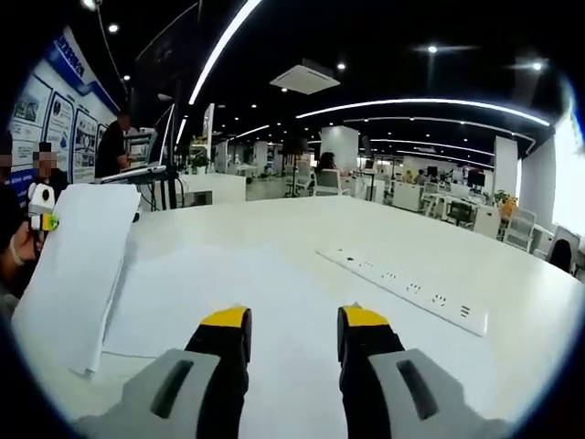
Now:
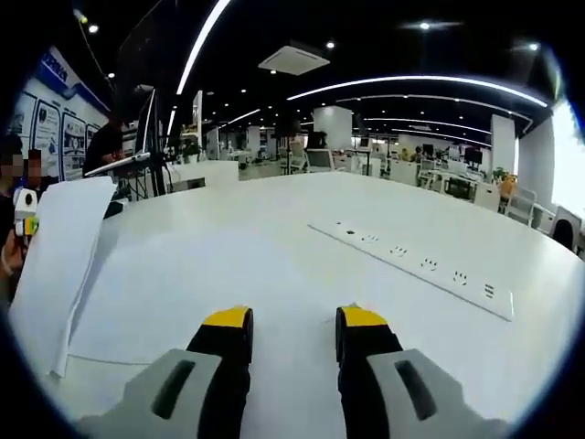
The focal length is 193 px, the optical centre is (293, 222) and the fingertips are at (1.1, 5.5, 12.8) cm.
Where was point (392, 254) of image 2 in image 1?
[383, 279]
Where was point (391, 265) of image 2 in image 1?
[381, 287]
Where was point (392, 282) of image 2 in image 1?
[380, 300]
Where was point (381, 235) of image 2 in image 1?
[376, 261]
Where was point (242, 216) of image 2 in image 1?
[256, 237]
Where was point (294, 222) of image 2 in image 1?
[302, 247]
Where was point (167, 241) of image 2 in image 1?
[183, 256]
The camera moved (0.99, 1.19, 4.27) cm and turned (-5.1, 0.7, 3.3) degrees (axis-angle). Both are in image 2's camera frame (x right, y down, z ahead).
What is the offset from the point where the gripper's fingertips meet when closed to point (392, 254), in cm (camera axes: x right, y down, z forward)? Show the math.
Match in image 1: (383, 279)
Lens distortion: too large to triangulate
Estimated depth ≈ 19.9 cm
Right of the camera ≈ 11.4 cm
Down from the camera ≈ 3.8 cm
From the fingertips = (right, down, depth) - fingertips = (11.4, 3.8, 19.9) - (1.1, 5.5, 12.8) = (10.3, -1.7, 7.1) cm
Is that point where the fingertips would close? no
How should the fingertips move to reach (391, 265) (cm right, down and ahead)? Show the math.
Match in image 1: (381, 287)
Lens distortion: too large to triangulate
Estimated depth ≈ 18.2 cm
Right of the camera ≈ 10.4 cm
Down from the camera ≈ 4.6 cm
From the fingertips = (right, down, depth) - fingertips = (10.4, 4.6, 18.2) - (1.1, 5.5, 12.8) = (9.3, -0.9, 5.4) cm
Is that point where the fingertips would close? no
